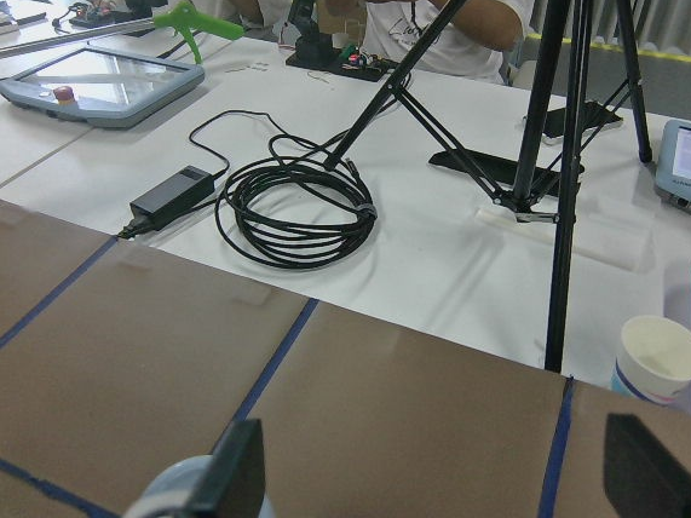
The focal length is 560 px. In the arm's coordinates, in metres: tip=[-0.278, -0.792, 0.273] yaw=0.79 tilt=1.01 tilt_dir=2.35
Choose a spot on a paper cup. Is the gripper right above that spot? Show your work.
Paper cup: at (660, 357)
Going straight down, the gripper lands: below the picture
Offset right in the picture ≈ 0.226 m
Offset up in the picture ≈ 0.221 m
Picture right, in the arm's axes = (cos(yaw), sin(yaw)) = (cos(0.79), sin(0.79)) = (0.704, 0.710)
Picture up, in the arm's axes = (-sin(yaw), cos(yaw)) = (-0.710, 0.704)
Move = offset right * picture right + offset up * picture up = 0.226 * (0.704, 0.710) + 0.221 * (-0.710, 0.704) = (0.002, 0.316) m
New position = tip + move = (-0.278, -0.792) + (0.002, 0.316) = (-0.276, -0.476) m
Length of the move = sqrt(0.002^2 + 0.316^2) = 0.316 m
Lined up (within 0.02 m)? 0.316 >= 0.02, so no
